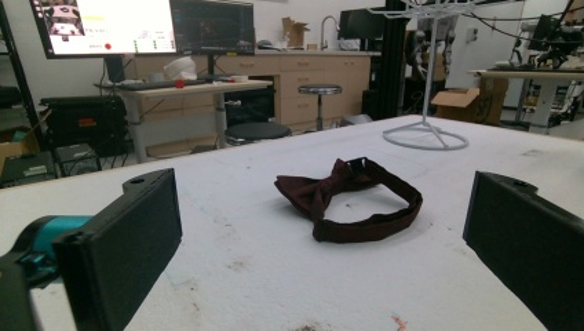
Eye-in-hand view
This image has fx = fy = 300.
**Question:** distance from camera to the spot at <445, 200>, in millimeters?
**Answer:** Roughly 300 millimeters from the viewpoint.

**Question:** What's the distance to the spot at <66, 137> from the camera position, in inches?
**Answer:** It's roughly 86.7 inches from the lens.

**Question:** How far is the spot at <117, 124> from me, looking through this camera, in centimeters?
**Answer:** I'd estimate 228.6 centimeters.

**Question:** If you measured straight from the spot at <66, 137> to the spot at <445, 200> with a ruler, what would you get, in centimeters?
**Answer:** It comes to 265.0 centimeters.

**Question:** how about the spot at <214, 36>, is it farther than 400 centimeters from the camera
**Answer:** no

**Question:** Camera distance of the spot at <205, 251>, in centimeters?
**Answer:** Looks like 22.3 centimeters.

